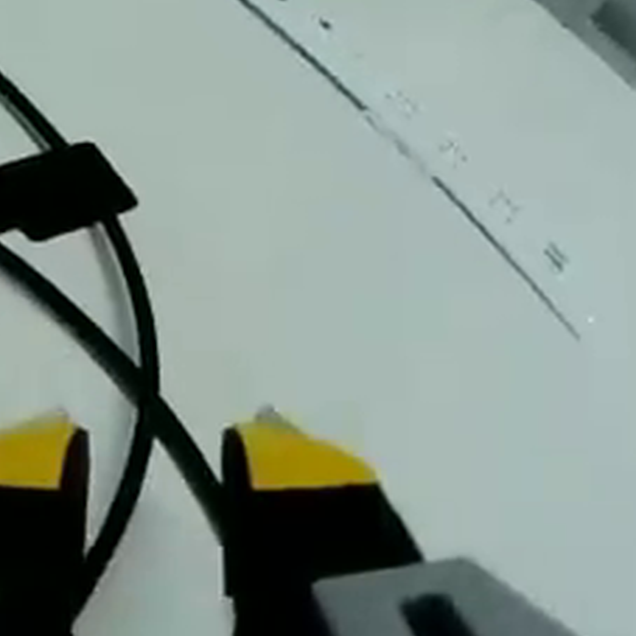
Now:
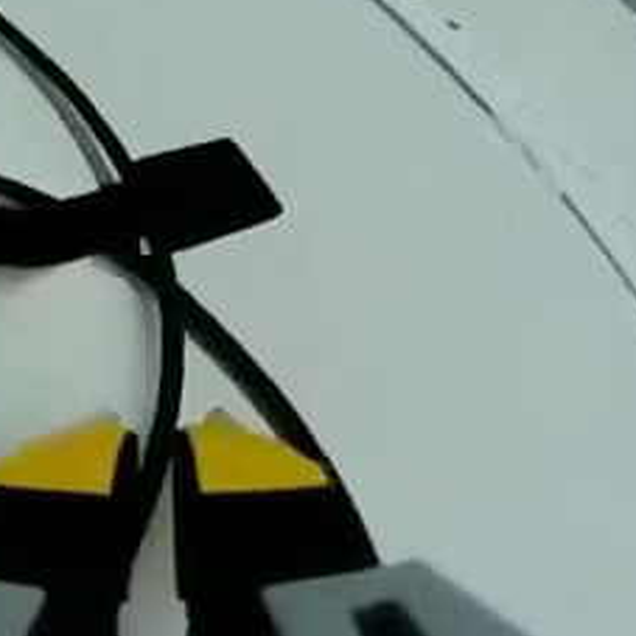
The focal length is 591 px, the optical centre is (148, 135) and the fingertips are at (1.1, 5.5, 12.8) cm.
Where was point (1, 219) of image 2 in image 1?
out of view
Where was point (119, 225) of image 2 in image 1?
out of view
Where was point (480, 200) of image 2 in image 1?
[344, 187]
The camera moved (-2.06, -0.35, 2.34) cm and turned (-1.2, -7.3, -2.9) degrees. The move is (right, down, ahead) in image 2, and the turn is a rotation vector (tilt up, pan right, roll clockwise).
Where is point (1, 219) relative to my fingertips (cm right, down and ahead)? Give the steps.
Match in image 1: out of view, so can't triangulate
Depth ≈ 14.7 cm
Right of the camera ≈ -3.8 cm
Down from the camera ≈ 2.2 cm
From the fingertips = (right, down, depth) - fingertips = (-3.8, 2.2, 14.7) - (1.1, 5.5, 12.8) = (-4.9, -3.3, 1.9) cm
Between the fingers? no
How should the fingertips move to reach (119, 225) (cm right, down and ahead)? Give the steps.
Match in image 1: out of view, so can't triangulate
Depth ≈ 16.6 cm
Right of the camera = (x - centre x) × depth / focal length = (119 - 148) × 16.6 / 591 = -0.8 cm
Down from the camera = (y - centre y) × depth / focal length = (225 - 135) × 16.6 / 591 = 2.5 cm
From the fingertips = (right, down, depth) - fingertips = (-0.8, 2.5, 16.6) - (1.1, 5.5, 12.8) = (-1.9, -3.0, 3.8) cm
Between the fingers? no
